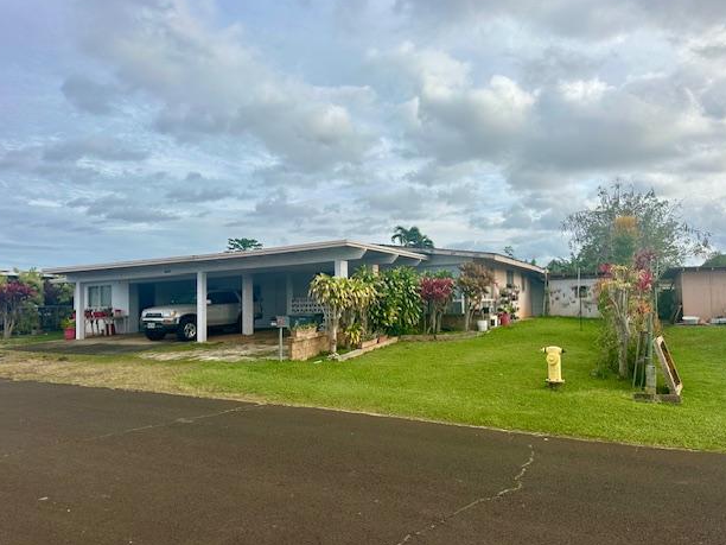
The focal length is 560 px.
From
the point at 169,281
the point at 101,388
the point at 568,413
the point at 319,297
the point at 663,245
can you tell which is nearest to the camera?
the point at 568,413

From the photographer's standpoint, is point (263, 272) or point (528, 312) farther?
point (528, 312)

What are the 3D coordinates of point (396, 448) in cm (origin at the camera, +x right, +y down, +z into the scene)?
(36, 188, 601)

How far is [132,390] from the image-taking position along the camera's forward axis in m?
10.2

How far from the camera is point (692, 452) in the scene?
5.85m

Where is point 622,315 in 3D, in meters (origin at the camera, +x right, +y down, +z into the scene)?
(4.62, 0.76, 10.04)

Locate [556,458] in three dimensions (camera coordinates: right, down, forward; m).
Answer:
(1.94, 1.87, 5.64)

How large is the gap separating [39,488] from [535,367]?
8810mm

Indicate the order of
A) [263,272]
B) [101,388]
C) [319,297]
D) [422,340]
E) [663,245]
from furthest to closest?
1. [663,245]
2. [263,272]
3. [422,340]
4. [319,297]
5. [101,388]

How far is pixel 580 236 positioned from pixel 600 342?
1059 inches

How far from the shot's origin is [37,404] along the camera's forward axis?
8916 mm

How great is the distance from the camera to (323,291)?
13370mm

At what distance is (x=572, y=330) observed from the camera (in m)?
18.3

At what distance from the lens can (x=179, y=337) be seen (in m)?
18.7

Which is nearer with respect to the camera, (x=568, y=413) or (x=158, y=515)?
(x=158, y=515)

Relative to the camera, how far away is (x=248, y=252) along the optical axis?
16.2 meters

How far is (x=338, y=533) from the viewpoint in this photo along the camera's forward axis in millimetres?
3866

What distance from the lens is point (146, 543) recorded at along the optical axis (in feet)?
12.3

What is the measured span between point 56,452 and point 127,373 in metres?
6.40

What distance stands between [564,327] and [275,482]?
1651 cm

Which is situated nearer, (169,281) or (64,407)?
(64,407)

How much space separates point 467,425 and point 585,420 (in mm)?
1473

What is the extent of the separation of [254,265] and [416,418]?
1046 centimetres
